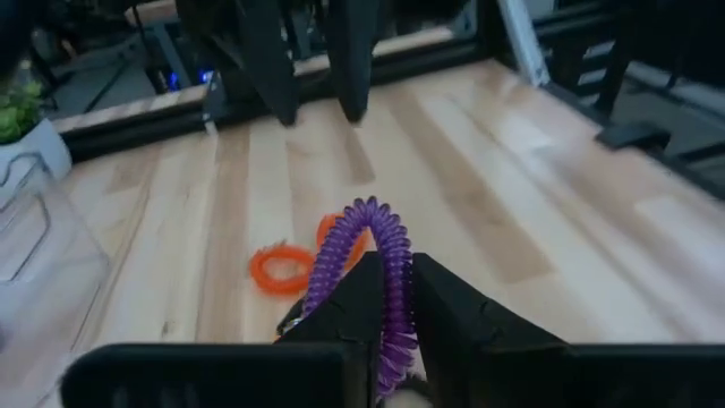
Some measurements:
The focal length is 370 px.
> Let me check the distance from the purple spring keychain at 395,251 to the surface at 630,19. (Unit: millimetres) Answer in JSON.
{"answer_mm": 671}
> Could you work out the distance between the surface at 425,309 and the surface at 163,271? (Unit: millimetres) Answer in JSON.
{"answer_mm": 306}
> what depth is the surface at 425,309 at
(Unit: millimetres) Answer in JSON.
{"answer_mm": 87}
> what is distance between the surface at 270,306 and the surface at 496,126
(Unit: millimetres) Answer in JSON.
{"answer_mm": 310}
